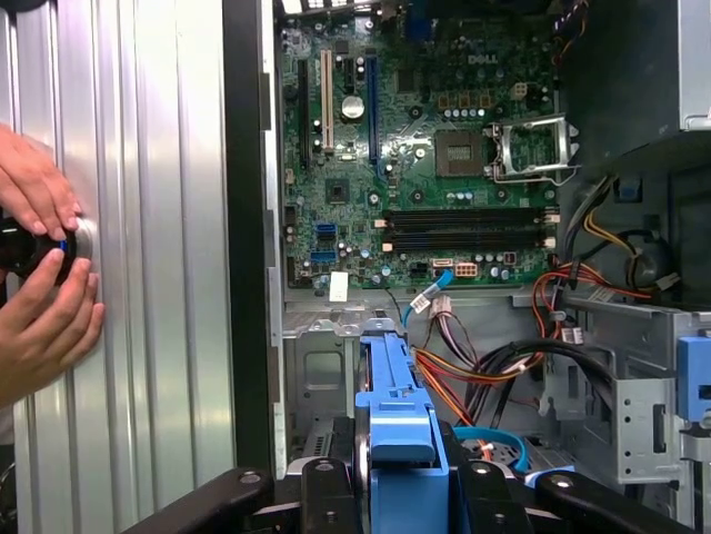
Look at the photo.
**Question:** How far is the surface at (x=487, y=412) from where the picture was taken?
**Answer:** about 41 cm

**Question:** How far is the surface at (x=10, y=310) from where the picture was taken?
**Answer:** about 36 cm

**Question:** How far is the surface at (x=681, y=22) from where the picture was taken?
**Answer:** about 25 cm

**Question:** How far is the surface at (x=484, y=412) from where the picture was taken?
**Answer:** about 41 cm

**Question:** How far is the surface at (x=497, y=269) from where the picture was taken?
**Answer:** about 39 cm

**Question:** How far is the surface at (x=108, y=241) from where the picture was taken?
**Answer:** about 42 cm

